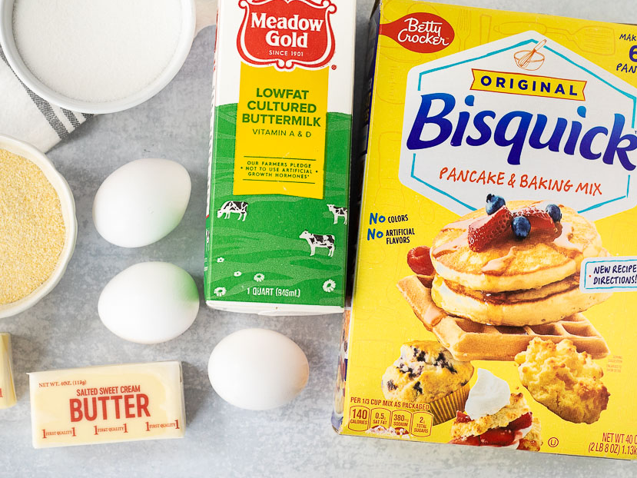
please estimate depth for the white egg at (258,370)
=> Approx. 44.6 centimetres.
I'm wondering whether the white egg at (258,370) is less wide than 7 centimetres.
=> Yes.
